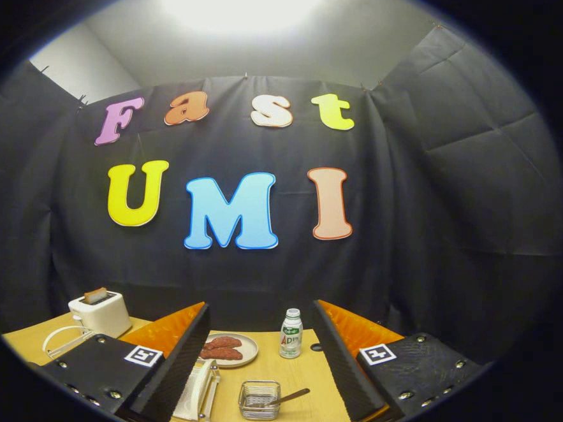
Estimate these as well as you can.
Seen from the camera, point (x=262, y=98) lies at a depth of 839 mm.
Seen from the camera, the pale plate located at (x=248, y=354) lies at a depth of 471 mm.
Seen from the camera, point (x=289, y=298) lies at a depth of 688 mm.
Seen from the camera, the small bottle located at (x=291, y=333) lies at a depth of 454 mm.
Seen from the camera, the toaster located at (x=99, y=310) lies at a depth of 355 mm.
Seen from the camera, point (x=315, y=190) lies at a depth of 762 mm.
